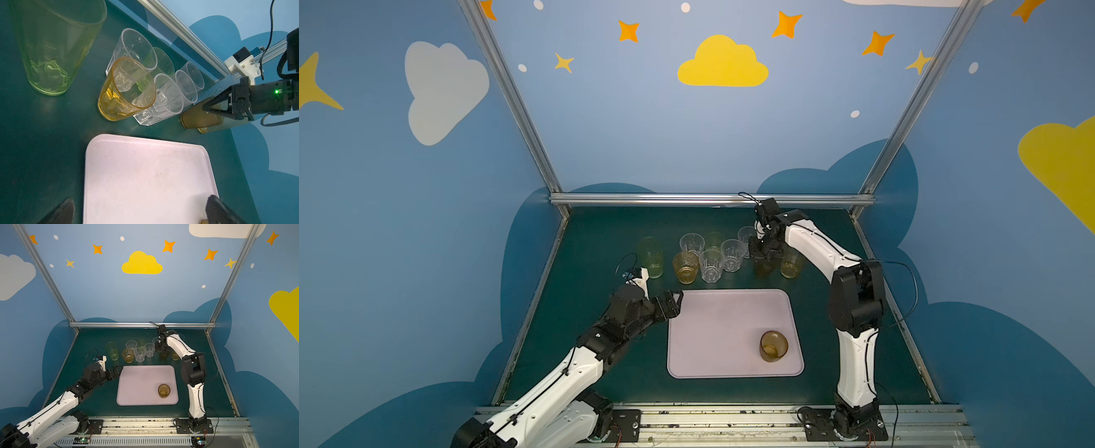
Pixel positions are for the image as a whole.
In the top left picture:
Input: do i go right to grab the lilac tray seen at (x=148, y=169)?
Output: Yes.
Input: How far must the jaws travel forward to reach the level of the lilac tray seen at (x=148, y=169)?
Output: About 14.2 cm.
